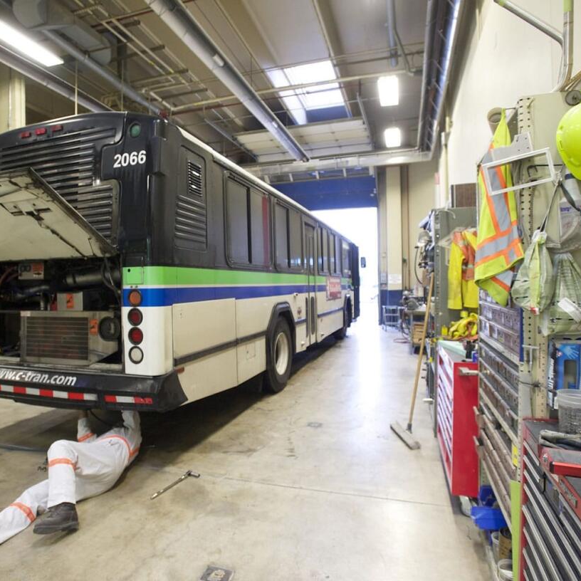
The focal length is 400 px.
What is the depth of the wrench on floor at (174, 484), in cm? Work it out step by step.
Opposite edges: (150, 497), (199, 473)
Actual size ≈ 40.1 cm
Size in the image = sqrt((199 - 150)^2 + (497 - 473)^2) = 55 px
Depth = focal length * actual size / size in the image = 400 * 40.1 / 55 = 291.6 cm
